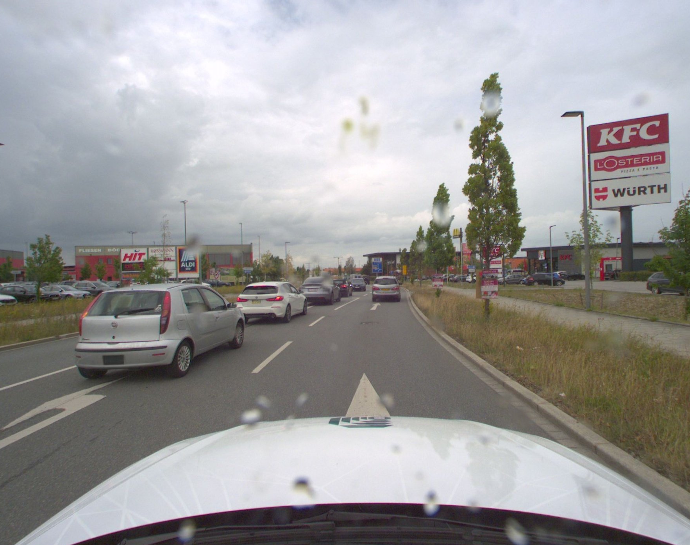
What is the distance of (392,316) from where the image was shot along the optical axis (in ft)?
47.6

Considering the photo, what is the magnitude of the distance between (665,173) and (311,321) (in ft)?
167

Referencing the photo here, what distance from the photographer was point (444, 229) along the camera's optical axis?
70.8ft

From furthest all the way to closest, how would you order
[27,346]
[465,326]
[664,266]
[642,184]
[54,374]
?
[642,184] > [664,266] > [27,346] > [465,326] > [54,374]

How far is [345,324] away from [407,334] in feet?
9.72

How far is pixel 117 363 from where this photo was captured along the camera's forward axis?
5.75 metres

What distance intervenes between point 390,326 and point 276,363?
5.24 metres

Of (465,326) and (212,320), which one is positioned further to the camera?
(465,326)

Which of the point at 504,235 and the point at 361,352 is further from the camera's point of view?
the point at 504,235

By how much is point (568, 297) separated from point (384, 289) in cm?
1322

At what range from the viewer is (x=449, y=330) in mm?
9665

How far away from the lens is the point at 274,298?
1273 centimetres

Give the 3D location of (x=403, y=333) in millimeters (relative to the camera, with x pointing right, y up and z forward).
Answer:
(1584, -1628, 10202)

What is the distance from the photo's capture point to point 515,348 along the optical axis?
22.5 feet

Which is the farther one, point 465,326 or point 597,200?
point 597,200

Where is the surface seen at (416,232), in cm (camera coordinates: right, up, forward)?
(809, 446, 4244)

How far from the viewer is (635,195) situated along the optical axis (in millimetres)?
44738

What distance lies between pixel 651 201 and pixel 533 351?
168 feet

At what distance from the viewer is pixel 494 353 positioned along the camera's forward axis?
22.4 feet

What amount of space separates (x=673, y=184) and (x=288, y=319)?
5174cm

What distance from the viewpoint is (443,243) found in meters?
21.4

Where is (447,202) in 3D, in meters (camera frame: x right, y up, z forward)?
(6.01, 3.99, 21.89)

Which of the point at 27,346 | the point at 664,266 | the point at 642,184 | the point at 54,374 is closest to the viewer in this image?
the point at 54,374
